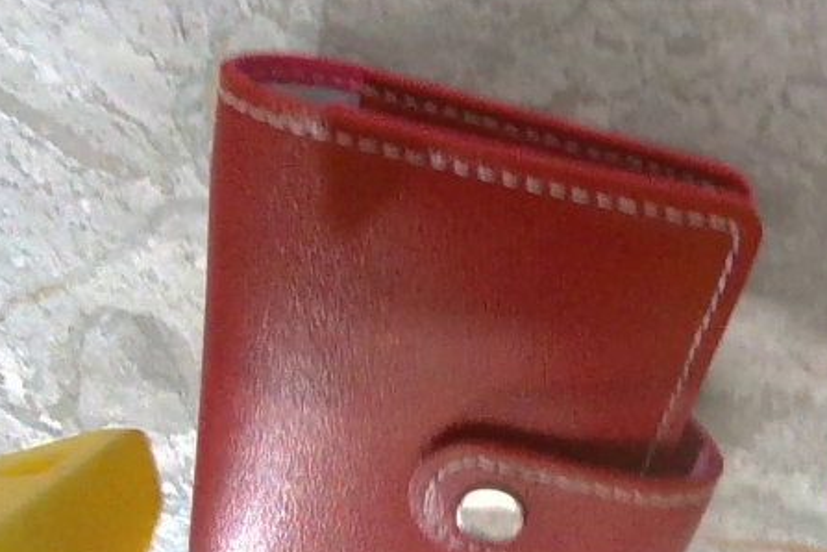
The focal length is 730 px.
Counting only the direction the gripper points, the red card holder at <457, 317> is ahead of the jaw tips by 0.009 meters.
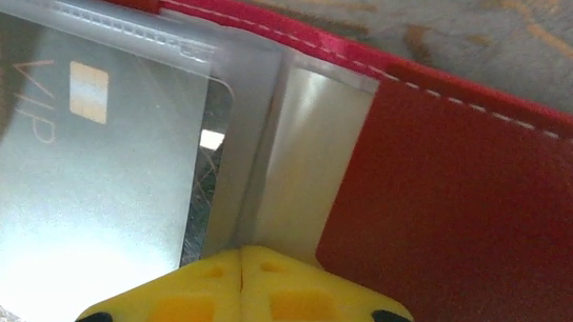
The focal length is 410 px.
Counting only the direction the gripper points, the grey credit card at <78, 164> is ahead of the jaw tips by 0.009 meters.
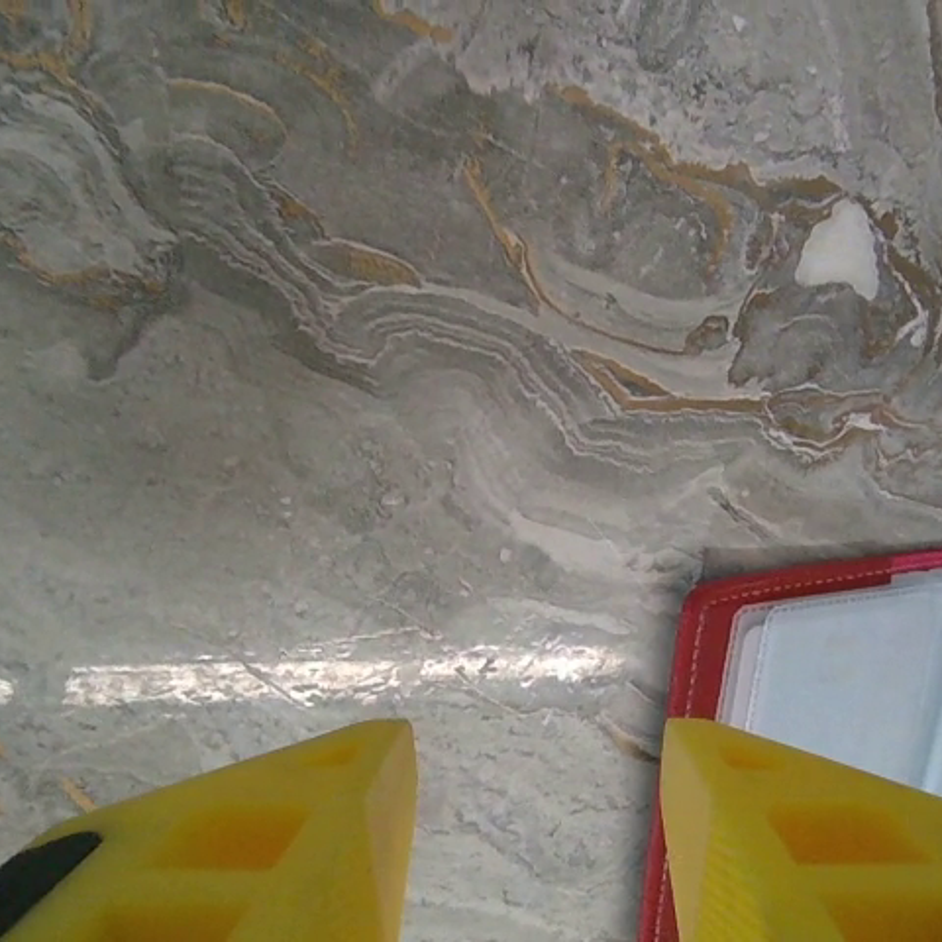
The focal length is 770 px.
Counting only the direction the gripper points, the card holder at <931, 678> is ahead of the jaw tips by 0.081 meters.
